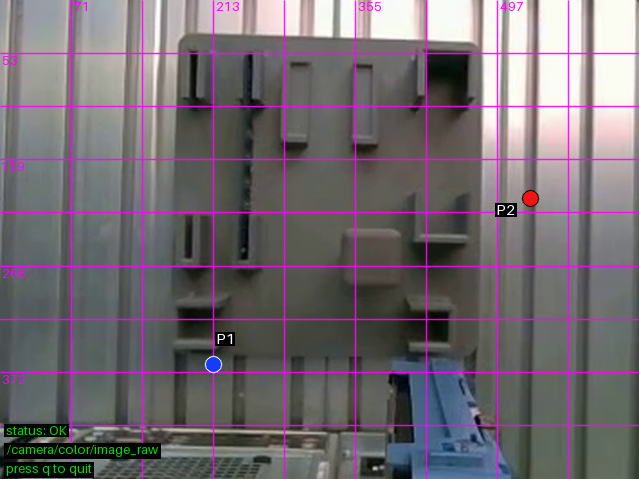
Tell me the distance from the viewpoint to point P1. 49.4 cm.
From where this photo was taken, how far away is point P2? 48.7 cm.
